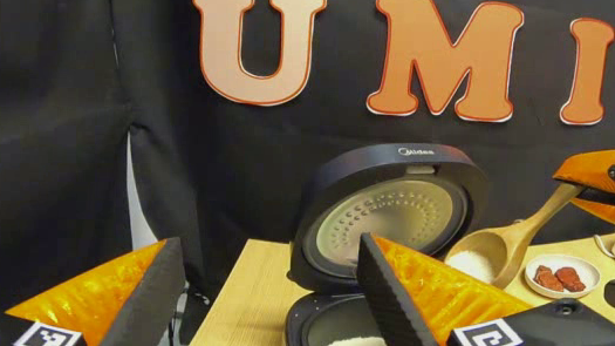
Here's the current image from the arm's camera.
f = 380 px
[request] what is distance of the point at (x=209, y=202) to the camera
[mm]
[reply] 1059
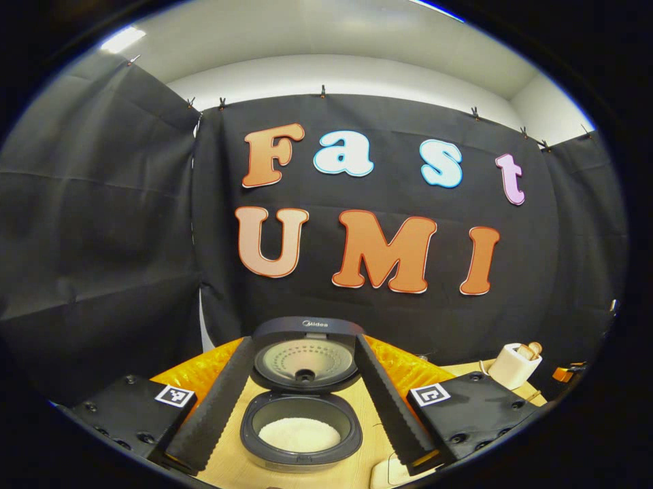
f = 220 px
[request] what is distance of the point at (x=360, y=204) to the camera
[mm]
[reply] 764
